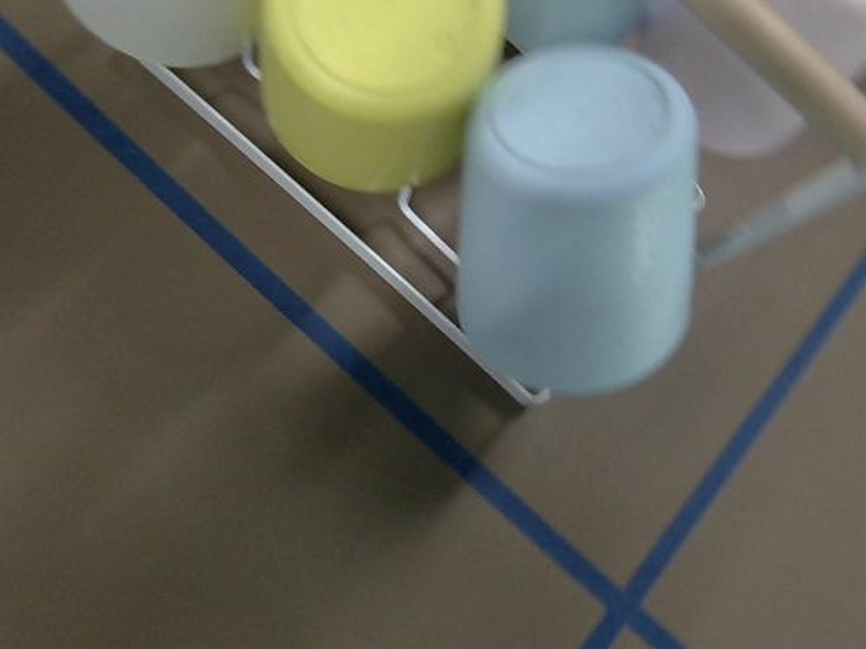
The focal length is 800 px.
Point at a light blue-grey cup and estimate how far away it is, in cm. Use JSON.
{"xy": [578, 190], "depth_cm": 19.1}
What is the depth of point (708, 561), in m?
0.347
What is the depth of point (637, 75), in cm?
20.2
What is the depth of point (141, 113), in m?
0.327
